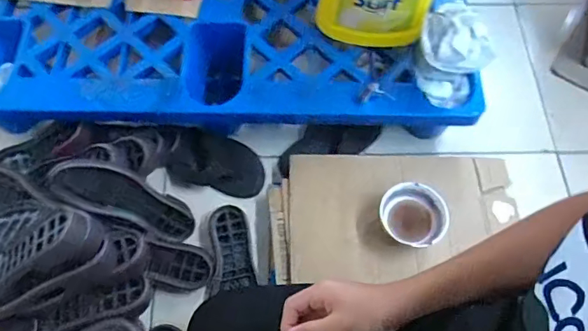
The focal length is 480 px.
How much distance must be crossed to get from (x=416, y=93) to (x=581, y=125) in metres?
0.387

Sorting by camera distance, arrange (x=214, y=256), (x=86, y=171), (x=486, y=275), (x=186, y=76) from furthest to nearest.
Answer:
(x=186, y=76) > (x=214, y=256) > (x=86, y=171) > (x=486, y=275)

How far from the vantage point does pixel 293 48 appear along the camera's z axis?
0.939 m

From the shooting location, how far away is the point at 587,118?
3.278 feet

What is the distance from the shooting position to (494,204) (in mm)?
883

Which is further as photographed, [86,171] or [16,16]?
[16,16]

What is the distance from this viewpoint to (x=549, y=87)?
1.039 meters

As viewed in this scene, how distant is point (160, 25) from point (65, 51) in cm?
18.3

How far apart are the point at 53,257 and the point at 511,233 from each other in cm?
57.2

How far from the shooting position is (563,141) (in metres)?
0.981

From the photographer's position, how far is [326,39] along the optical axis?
937 mm

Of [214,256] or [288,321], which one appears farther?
[214,256]

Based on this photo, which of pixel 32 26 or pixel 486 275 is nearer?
pixel 486 275

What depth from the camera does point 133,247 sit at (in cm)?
75.0

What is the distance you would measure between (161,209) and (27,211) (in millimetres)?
212

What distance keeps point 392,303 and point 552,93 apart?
759 millimetres

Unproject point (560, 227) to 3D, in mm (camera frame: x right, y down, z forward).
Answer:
(265, 62, 477)

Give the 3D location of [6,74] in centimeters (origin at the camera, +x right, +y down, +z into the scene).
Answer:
(-55.3, -17.6, 92.5)

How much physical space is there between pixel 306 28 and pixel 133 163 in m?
0.420

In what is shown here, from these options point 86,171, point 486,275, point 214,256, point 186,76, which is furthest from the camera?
point 186,76

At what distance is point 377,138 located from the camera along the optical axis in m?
0.998

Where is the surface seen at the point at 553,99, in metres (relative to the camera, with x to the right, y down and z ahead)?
(0.553, -0.140, 1.022)

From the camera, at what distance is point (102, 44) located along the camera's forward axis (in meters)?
0.933
